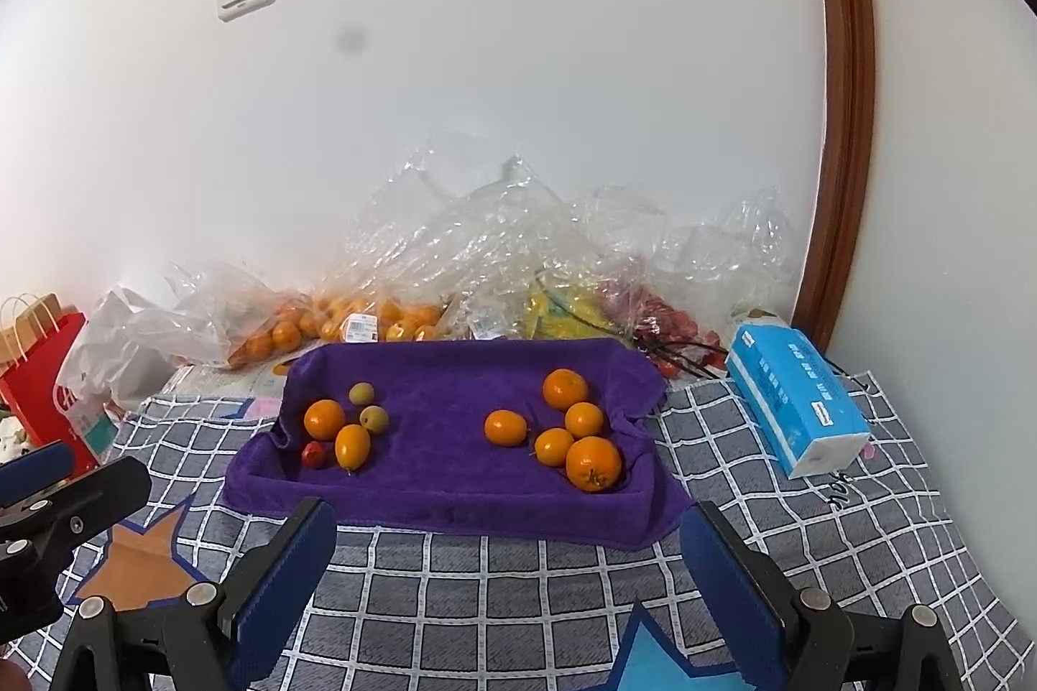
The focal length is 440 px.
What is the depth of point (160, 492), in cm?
34.7
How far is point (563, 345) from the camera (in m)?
0.46
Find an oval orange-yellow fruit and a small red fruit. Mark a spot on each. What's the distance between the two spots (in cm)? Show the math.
Oval orange-yellow fruit: at (352, 446), depth: about 36.4 cm
Small red fruit: at (313, 454), depth: about 36.2 cm
Difference across the image: about 3.8 cm
Depth difference = 36.4 - 36.2 = 0.2 cm
Straight-line distance = sqrt(difference across the image^2 + depth difference^2) = sqrt(3.8^2 + 0.2^2) = 3.8 cm
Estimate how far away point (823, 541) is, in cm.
26.8
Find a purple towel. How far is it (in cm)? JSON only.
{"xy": [428, 466], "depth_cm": 37.4}
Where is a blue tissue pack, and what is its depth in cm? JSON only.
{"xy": [795, 410], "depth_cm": 31.8}
